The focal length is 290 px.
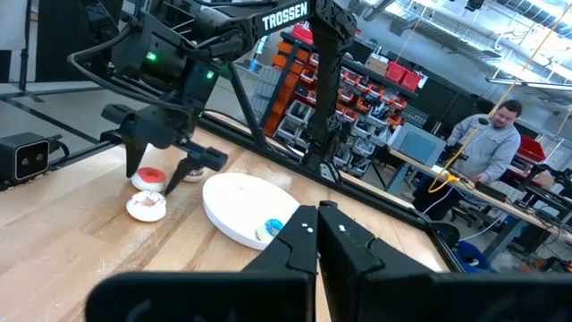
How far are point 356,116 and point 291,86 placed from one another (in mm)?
621

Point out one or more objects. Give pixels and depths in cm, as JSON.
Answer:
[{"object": "person", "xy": [491, 148], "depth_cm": 229.3}]

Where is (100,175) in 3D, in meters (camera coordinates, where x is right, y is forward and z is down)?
(-0.268, 0.414, 0.019)

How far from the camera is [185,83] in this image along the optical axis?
0.383 m

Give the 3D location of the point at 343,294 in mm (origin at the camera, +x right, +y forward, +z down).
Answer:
(14, 71, 33)

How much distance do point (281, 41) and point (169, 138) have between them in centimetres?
234.0

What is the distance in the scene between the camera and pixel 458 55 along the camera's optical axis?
431.4 cm

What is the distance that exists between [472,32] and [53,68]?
501.5cm

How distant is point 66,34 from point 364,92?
2.329 meters

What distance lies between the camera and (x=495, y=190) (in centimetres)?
228.7

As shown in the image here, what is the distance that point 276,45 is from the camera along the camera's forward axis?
8.257 feet

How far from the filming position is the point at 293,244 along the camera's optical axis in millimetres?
71

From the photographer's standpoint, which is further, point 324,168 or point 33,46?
point 33,46

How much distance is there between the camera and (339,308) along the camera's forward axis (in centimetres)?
7.5

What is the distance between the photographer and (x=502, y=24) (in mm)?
3965

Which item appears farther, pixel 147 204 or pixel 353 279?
pixel 147 204

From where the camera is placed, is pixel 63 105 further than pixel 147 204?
Yes

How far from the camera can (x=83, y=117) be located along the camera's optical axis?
2158mm
